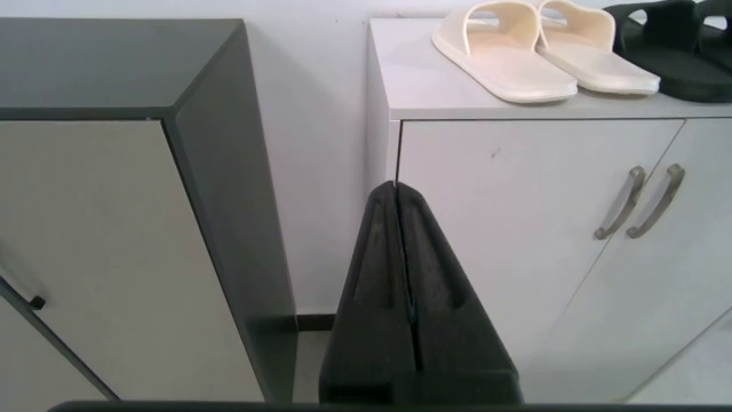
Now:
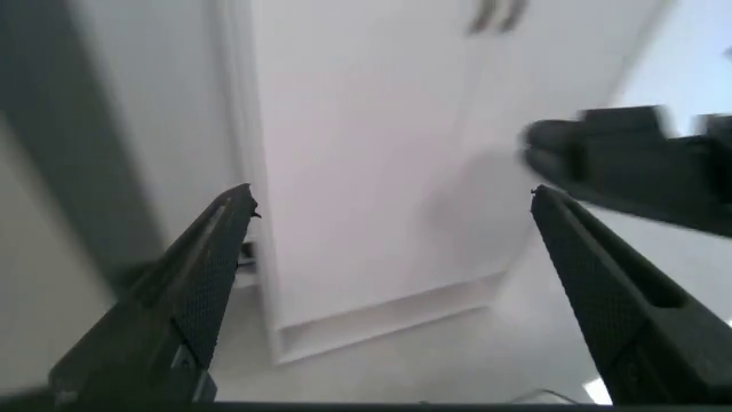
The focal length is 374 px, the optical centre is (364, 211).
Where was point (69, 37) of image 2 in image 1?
[262, 156]
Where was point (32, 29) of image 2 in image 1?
[246, 167]
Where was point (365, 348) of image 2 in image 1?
out of view
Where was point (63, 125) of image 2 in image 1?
[251, 232]
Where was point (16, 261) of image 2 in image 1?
[209, 335]
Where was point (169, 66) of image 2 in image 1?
[326, 172]
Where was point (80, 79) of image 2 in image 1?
[264, 186]
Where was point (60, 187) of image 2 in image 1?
[244, 286]
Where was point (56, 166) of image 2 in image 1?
[244, 269]
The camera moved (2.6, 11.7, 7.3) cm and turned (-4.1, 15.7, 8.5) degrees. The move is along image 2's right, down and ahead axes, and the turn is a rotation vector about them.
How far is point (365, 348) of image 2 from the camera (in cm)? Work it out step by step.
Match in image 1: out of view, so can't triangulate
Estimated depth ≈ 71.2 cm
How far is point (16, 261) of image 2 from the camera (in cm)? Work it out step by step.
Match in image 1: (209, 335)
Lens distortion: small
With the camera's turn undone = (209, 335) rotated by (4.1, -15.7, -8.5) degrees = (99, 356)
Parallax in y = 356 - 261 = 95 px
Pixels from centre = 356 - 211 = 145 px
Depth = (focal length × move down - pixels from centre × move ahead) / parallax = (374 × 11.7 - 145 × 7.3) / 95 = (4375.8 - 1058.5) / 95 = 3317.3 / 95 = 34.9 cm
